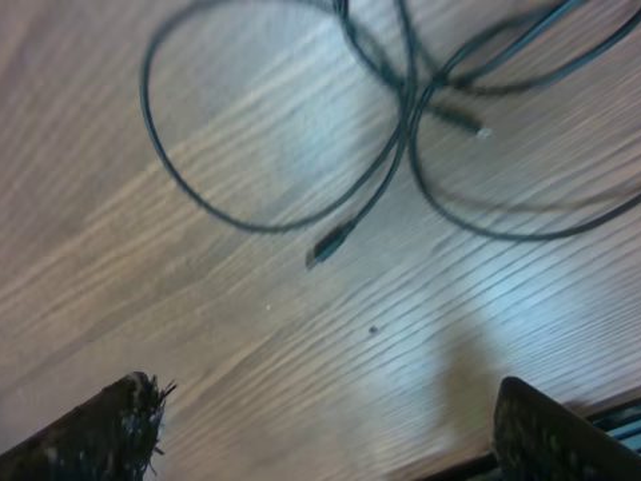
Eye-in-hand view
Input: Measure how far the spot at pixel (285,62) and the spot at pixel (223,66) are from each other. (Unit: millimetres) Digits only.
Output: 42
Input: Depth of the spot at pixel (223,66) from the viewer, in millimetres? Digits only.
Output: 286
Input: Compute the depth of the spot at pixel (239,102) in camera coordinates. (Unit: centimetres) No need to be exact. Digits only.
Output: 29
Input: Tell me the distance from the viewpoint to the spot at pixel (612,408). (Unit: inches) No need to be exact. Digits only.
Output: 14
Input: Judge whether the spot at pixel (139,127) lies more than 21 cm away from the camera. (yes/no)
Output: yes
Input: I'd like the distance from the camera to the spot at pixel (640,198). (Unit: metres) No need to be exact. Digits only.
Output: 0.28
